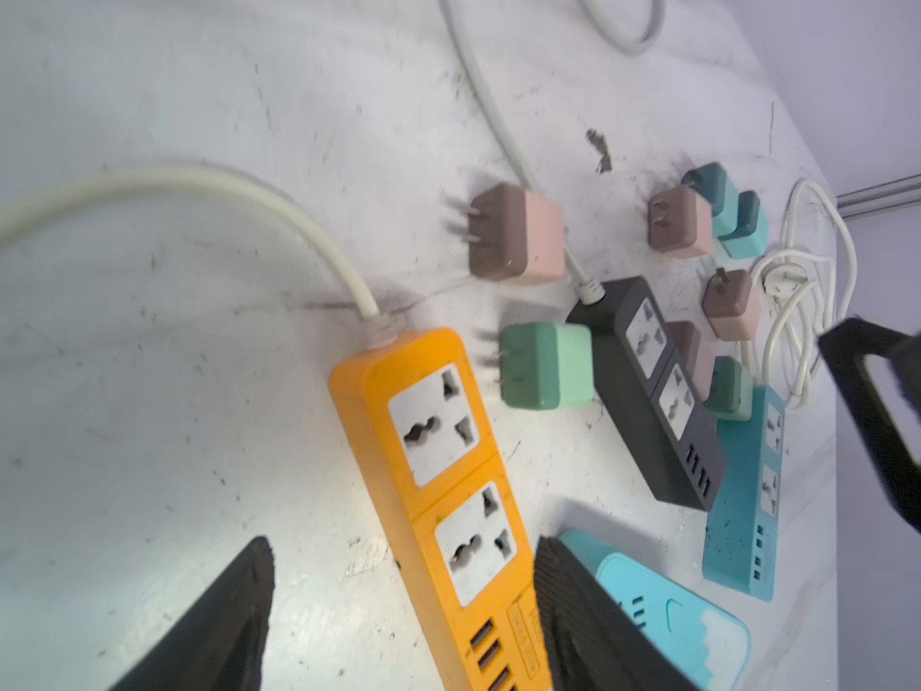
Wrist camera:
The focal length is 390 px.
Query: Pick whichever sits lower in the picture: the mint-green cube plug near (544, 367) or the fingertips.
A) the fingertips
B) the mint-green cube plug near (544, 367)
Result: A)
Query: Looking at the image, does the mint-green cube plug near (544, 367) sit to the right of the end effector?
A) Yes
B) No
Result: A)
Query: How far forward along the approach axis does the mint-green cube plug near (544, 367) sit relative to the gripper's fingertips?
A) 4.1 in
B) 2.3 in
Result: A)
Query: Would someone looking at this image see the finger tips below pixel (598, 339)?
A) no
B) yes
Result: B)
